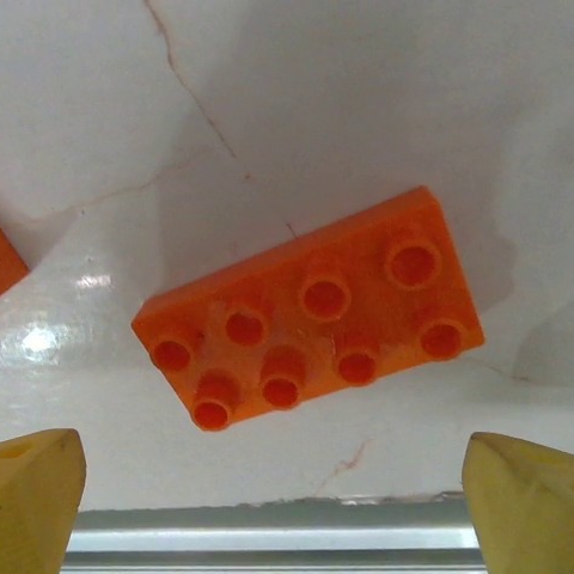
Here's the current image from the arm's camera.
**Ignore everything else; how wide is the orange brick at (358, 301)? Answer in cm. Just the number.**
3.1

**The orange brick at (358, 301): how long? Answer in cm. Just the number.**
6.3

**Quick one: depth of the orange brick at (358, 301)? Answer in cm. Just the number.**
8.6

